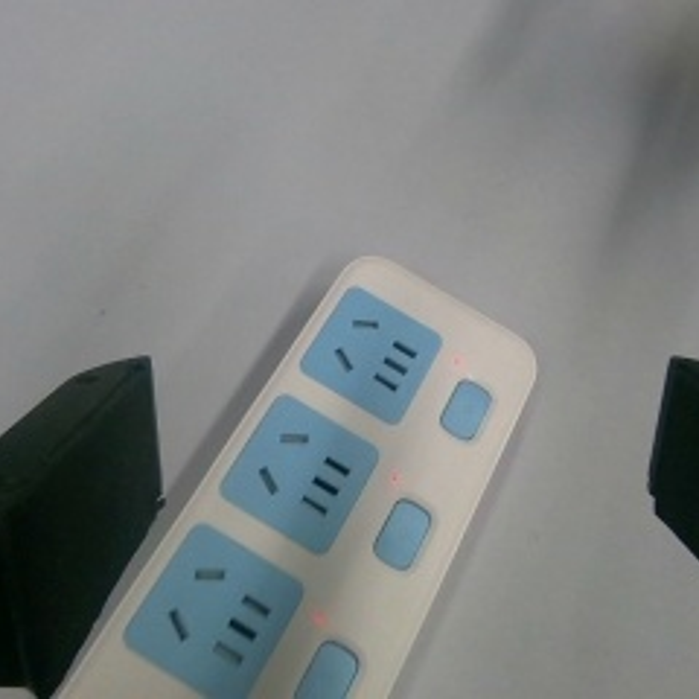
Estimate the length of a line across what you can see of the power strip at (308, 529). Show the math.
Actual size ≈ 7.0 cm
Opposite edges: (212, 464), (427, 609)
Apparent size = sqrt((427 - 212)^2 + (609 - 464)^2) = 259 px
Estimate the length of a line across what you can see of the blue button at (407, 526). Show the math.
Actual size ≈ 1.7 cm
Opposite edges: (390, 562), (418, 505)
Apparent size = sqrt((418 - 390)^2 + (562 - 505)^2) = 64 px
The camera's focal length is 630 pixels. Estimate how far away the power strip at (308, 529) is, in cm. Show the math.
Distance = focal length * actual size / apparent size = 630 * 7.0 / 259 = 17.0 cm
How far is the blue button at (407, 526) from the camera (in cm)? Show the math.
Distance = focal length * actual size / apparent size = 630 * 1.7 / 64 = 16.7 cm
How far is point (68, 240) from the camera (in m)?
0.221
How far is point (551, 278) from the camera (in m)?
0.246
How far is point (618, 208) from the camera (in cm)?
26.4
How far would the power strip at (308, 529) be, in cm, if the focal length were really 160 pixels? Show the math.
Distance = focal length * actual size / apparent size = 160 * 7.0 / 259 = 4.3 cm
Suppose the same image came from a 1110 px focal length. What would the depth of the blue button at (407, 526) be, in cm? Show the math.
Distance = focal length * actual size / apparent size = 1110 * 1.7 / 64 = 29.5 cm
